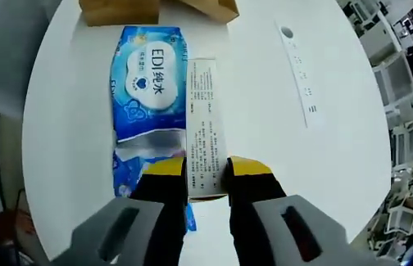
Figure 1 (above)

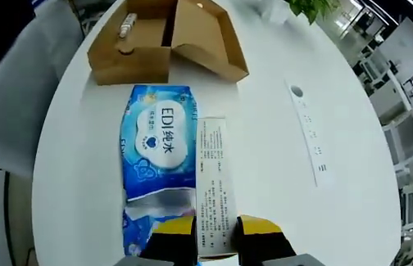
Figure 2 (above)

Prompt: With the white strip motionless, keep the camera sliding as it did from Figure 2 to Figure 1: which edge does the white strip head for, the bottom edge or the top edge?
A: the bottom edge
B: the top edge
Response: B: the top edge

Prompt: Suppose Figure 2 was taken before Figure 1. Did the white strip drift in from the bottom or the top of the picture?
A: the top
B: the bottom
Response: B: the bottom

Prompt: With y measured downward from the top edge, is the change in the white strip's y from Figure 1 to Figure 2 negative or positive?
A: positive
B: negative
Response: A: positive

